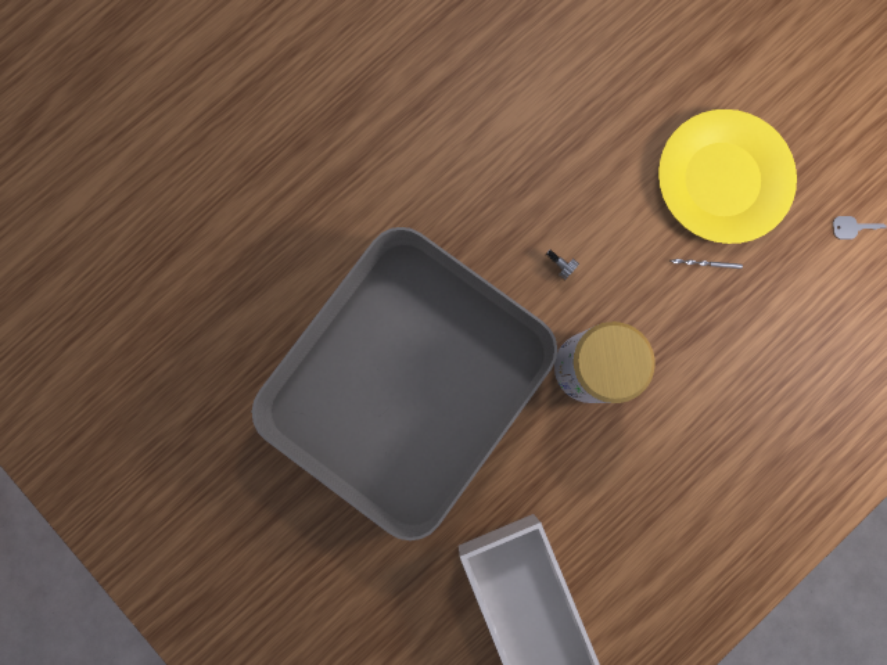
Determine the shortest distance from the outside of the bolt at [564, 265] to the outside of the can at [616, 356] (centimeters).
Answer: roughly 5.8 cm
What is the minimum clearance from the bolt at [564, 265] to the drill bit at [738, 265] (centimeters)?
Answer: roughly 10.0 cm
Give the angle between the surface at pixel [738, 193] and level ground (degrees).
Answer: roughly 0 degrees
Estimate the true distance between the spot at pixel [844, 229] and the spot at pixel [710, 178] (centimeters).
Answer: roughly 15.5 cm
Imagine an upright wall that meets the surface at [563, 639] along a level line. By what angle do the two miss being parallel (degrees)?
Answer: roughly 90 degrees
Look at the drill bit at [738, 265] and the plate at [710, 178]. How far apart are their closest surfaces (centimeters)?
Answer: roughly 2.1 cm
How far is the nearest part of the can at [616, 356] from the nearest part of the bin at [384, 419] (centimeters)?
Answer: roughly 0.9 cm
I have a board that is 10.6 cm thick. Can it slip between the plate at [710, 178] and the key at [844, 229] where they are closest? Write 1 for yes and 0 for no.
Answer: 0
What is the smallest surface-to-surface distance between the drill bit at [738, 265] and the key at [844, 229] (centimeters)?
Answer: roughly 10.8 cm
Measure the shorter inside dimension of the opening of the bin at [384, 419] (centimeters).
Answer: roughly 20.8 cm
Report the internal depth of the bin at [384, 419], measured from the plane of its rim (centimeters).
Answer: roughly 6.6 cm
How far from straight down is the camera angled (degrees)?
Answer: roughly 6 degrees
